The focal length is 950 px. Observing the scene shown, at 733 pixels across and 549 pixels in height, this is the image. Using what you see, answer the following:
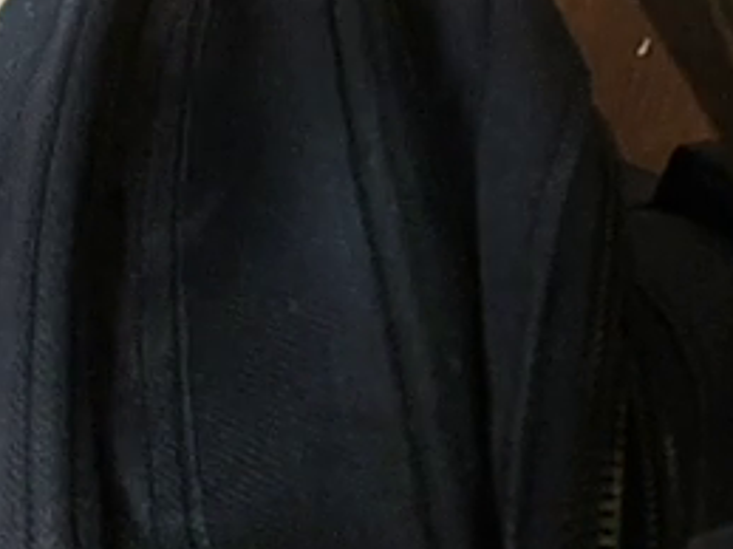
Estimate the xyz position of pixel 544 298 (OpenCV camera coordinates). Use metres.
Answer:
(0.019, 0.002, 0.099)

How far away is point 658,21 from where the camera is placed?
7.6 centimetres

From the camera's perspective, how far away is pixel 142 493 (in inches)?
4.48

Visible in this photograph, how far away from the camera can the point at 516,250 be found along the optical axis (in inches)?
4.10

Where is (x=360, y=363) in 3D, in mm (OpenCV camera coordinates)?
(-1, 10, 110)

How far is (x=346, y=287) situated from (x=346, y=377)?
0.037 ft

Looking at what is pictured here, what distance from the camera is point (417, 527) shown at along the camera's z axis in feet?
0.334

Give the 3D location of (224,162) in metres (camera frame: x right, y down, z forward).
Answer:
(-0.020, -0.016, 0.132)

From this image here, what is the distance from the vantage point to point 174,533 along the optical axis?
0.111 m

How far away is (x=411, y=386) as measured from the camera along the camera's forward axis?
0.350 feet

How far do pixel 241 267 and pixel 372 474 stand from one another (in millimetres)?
33

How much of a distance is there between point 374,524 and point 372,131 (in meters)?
0.050

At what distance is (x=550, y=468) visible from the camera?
88mm

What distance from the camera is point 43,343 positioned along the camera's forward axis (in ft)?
0.383

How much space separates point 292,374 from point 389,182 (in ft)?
0.085

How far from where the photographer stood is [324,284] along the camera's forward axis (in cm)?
11.6

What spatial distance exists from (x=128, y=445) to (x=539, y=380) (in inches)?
2.11

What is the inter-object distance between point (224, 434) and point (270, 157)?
1.48 inches
